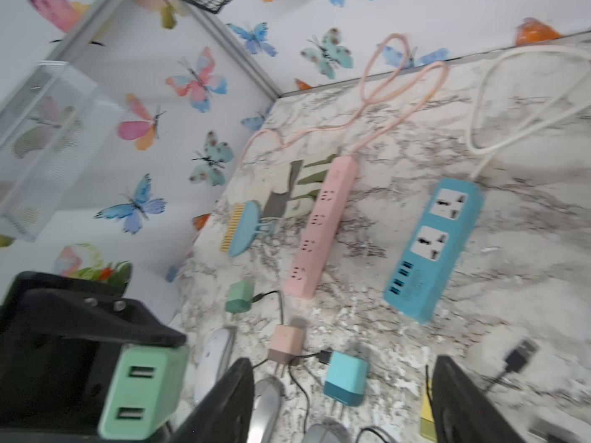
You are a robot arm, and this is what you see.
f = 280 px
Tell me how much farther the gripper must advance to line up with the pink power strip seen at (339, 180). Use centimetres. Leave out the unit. 37.3
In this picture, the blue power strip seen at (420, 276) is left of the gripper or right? right
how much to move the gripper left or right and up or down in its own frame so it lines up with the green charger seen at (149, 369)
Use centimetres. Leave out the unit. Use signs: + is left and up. +9.5, -4.1
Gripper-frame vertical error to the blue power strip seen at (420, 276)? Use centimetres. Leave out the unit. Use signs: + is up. -10.6
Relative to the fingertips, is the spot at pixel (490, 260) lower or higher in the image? higher
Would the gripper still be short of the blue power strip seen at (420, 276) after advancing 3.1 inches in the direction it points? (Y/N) Y
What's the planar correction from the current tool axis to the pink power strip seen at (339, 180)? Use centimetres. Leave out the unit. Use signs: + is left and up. -0.5, -7.1
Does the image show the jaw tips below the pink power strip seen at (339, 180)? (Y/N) Y
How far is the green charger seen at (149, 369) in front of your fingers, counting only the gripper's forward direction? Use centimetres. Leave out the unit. 3.2
